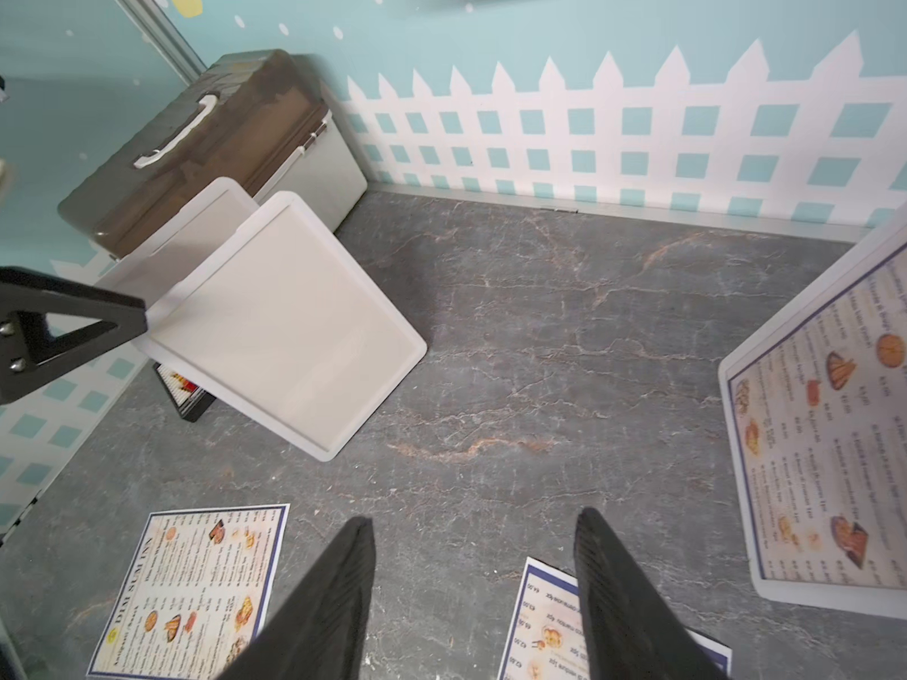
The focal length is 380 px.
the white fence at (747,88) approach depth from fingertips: 34.7cm
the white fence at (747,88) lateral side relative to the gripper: right
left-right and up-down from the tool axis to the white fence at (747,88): 25.5cm to the right; 11.7cm up
